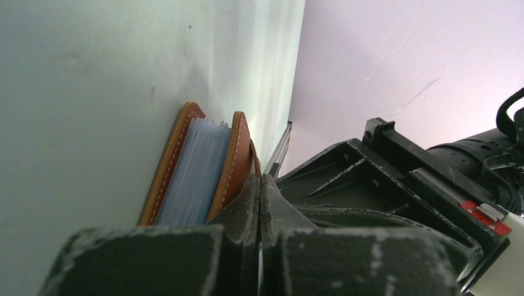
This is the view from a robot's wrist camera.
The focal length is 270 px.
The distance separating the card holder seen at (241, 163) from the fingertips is three centimetres.
